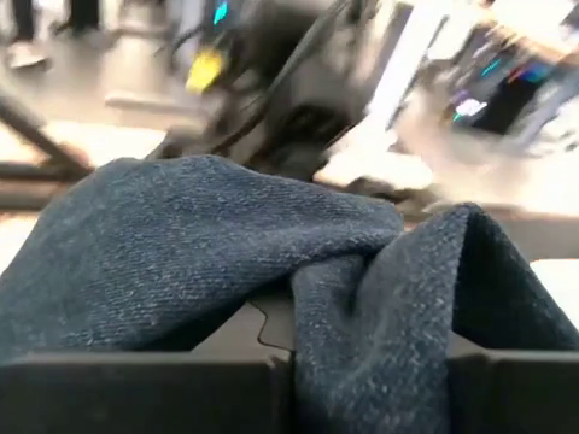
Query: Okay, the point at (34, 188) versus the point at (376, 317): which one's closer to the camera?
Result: point at (376, 317)
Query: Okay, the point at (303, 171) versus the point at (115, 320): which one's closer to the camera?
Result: point at (115, 320)
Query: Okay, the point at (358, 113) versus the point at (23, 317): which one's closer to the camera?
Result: point at (23, 317)
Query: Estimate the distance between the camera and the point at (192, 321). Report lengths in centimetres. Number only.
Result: 8.2
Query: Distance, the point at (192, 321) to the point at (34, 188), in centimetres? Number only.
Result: 47.0
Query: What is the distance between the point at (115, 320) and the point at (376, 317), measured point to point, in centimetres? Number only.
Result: 5.2
